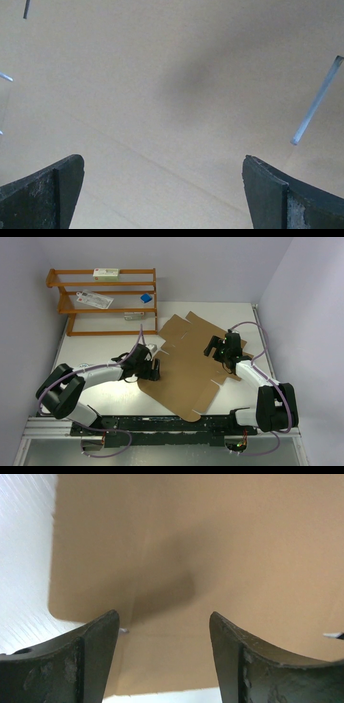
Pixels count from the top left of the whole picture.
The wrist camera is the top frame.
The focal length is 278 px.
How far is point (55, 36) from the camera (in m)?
0.24
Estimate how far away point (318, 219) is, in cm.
7.2
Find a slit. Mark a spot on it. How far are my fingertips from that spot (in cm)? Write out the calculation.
Where the fingertips would meet: pixel (162, 162), depth ≈ 14.9 cm
Slit: pixel (315, 100), depth ≈ 17.5 cm
Ahead = object depth - fingertip depth = 17.5 - 14.9 = 2.6 cm
Right of the fingertips ≈ 9.6 cm
Down from the fingertips ≈ -3.6 cm
Straight-line distance = √(ahead² + right² + down²) = √(2.6² + 9.6² + (-3.6)²) = 10.6 cm
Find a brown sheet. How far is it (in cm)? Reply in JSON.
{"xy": [165, 103], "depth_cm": 21.3}
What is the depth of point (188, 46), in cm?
20.2
